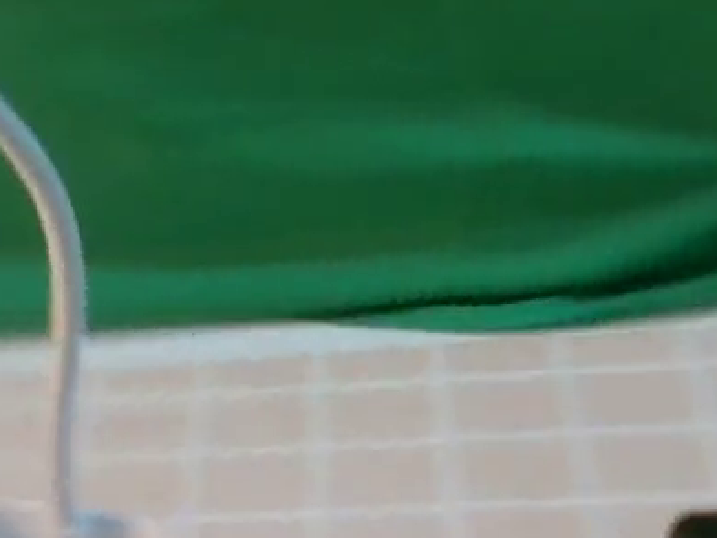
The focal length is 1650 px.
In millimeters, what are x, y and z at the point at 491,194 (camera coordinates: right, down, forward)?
(54, -31, 694)

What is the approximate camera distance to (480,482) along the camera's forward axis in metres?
0.617

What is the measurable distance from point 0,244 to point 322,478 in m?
0.190

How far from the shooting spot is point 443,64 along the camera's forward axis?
672 millimetres

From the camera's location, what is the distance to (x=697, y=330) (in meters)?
0.690

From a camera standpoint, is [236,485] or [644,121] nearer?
[236,485]

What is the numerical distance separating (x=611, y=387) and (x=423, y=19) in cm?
16.0

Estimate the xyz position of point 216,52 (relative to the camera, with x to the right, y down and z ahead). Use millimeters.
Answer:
(-57, -88, 667)

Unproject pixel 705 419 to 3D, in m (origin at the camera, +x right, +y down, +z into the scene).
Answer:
(0.126, 0.055, 0.640)

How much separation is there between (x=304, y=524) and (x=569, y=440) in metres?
0.106

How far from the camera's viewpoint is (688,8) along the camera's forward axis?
26.13 inches

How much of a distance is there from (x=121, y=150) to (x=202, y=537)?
0.567 feet

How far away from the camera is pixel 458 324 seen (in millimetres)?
701

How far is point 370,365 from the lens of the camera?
0.684 metres

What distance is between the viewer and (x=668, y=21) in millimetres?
666

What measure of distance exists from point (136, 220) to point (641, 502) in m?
0.236

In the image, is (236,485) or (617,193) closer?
(236,485)

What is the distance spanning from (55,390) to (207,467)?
19.3cm

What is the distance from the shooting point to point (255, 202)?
2.278 feet

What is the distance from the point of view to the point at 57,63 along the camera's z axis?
667 mm

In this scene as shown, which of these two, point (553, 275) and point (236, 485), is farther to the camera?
point (553, 275)
